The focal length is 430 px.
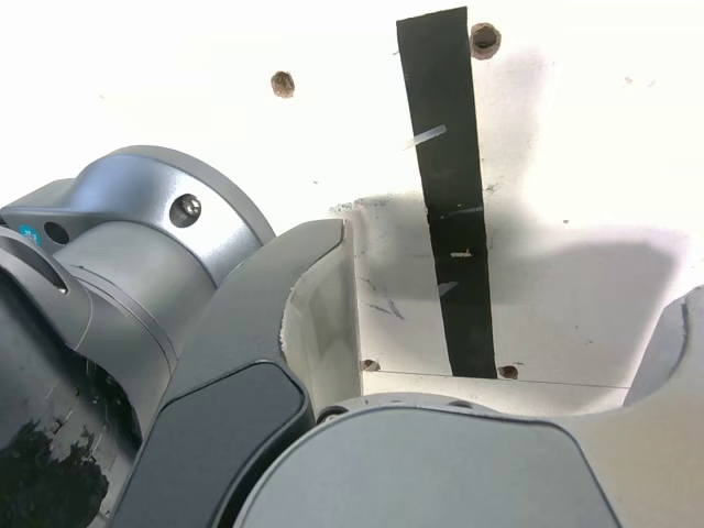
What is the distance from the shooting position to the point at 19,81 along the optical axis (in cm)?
17.4

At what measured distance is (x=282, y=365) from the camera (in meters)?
0.07

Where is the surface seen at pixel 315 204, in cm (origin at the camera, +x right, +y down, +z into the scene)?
(-1.3, -2.4, 16.8)

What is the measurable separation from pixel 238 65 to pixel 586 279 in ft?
0.47

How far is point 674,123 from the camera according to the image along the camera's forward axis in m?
0.12

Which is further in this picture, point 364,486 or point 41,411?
point 41,411

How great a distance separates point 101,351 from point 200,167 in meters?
0.08

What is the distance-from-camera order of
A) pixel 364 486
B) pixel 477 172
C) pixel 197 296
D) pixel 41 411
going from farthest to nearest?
pixel 197 296
pixel 477 172
pixel 41 411
pixel 364 486

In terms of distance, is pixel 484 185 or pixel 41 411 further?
pixel 484 185

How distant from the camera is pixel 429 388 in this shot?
0.21m

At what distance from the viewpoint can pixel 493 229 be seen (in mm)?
153

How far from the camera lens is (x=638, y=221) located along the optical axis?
13.7 cm

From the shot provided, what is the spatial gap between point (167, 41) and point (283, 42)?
4.3 cm

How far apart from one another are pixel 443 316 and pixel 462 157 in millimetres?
71

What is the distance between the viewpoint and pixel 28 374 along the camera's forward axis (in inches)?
4.26

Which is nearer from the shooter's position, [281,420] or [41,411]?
[281,420]

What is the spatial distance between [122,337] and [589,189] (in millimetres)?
156

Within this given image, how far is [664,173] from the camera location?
0.417 ft

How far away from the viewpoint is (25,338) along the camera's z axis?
0.11 metres

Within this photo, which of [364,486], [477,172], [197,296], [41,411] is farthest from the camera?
[197,296]

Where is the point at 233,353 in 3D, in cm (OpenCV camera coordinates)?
(-2.1, 1.6, 7.8)

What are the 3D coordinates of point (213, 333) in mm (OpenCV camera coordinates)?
(-26, 13, 82)

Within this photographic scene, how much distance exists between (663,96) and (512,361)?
0.11 metres
